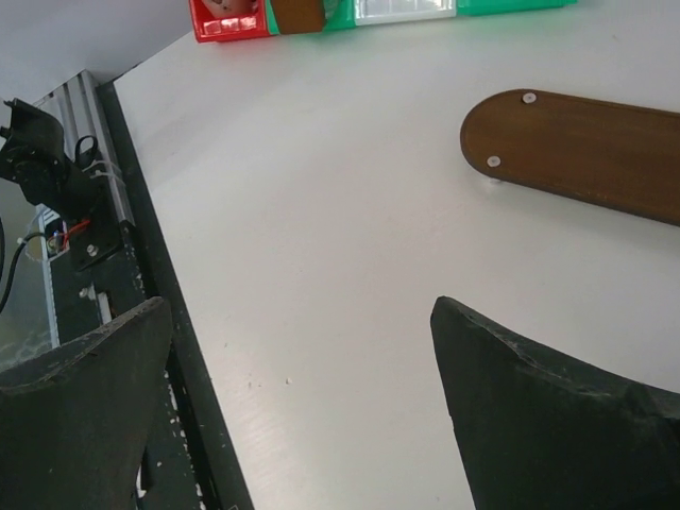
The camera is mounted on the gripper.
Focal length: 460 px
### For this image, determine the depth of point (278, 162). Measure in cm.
53.5 cm

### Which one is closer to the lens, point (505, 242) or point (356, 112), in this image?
point (505, 242)

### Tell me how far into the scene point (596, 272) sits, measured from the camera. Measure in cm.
38.6 cm

